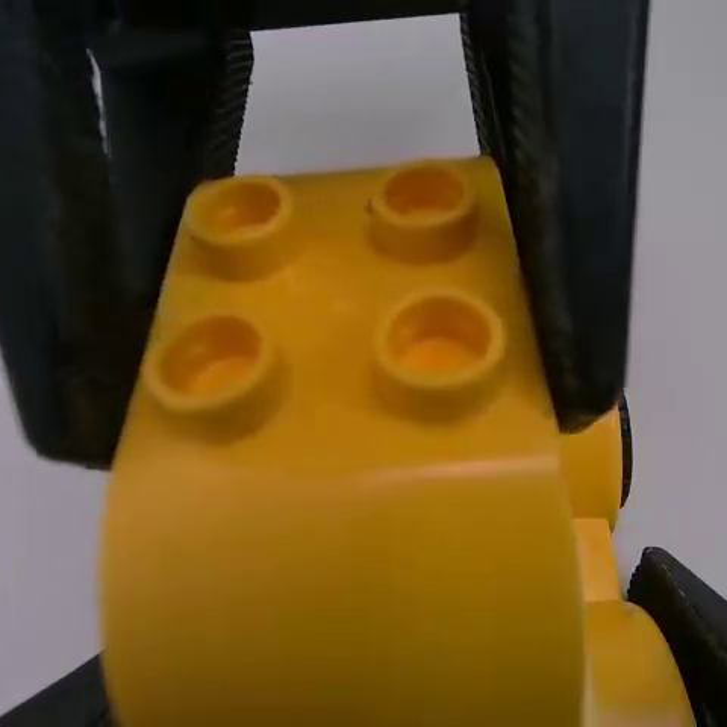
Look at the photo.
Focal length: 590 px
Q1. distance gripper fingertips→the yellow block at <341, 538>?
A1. 5.9cm.

